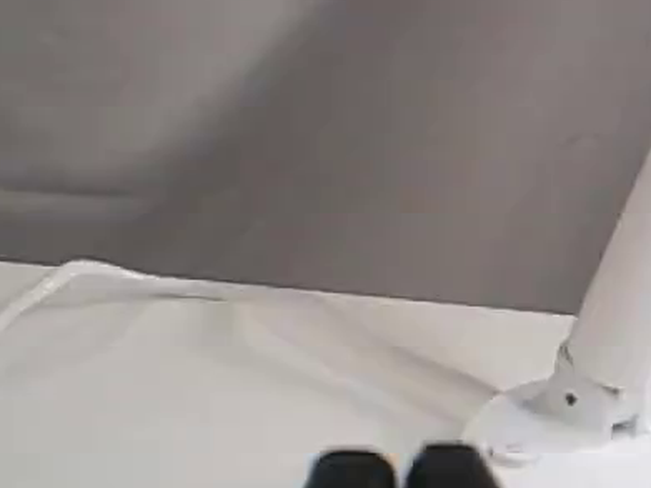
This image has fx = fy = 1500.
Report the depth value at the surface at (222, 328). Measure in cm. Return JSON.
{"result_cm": 66.6}
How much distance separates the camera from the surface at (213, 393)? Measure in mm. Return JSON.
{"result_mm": 610}
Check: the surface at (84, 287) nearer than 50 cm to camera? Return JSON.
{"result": false}
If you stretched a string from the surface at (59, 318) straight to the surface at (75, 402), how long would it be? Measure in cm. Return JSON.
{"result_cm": 7.2}
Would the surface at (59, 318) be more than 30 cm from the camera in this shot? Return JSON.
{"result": true}
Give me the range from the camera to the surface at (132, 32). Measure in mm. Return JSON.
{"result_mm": 1457}
